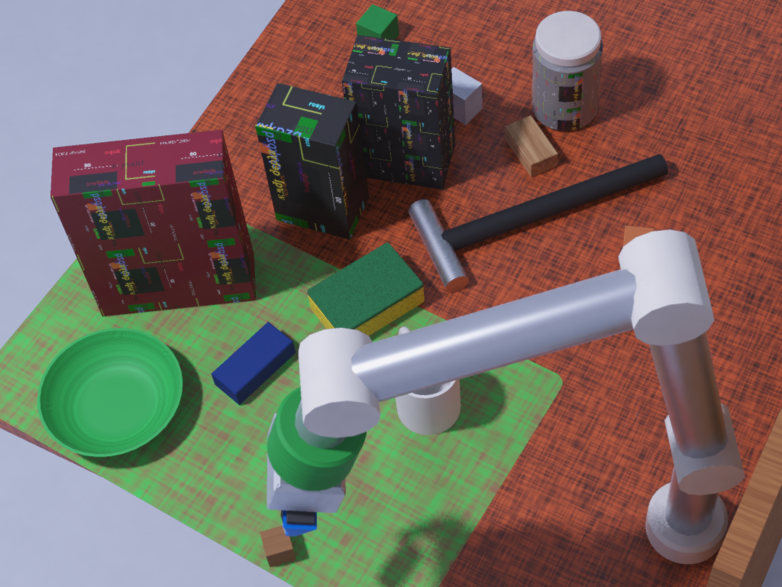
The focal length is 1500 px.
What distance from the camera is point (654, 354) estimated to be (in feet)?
3.730

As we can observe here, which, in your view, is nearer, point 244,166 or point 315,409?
point 315,409

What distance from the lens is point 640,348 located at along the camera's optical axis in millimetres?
1558

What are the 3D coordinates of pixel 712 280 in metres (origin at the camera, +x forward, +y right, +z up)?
(1.597, 0.343, 0.013)

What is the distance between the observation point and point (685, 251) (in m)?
1.061

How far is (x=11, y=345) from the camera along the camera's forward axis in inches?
63.42

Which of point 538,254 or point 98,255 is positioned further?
point 538,254

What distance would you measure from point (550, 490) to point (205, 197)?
44.4cm

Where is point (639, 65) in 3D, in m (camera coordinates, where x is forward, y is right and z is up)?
(1.763, 0.293, 0.268)

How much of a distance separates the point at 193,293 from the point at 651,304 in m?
0.681

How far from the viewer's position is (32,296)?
105.24 inches

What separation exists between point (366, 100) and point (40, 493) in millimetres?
1167

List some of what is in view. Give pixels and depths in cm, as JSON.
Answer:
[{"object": "block", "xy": [531, 146], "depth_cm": 167.9}]

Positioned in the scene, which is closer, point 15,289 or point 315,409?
point 315,409

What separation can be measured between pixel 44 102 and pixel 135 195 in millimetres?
1555

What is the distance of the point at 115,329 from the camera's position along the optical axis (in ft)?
5.163

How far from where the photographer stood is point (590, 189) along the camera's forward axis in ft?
5.387

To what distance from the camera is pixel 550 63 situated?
1630mm
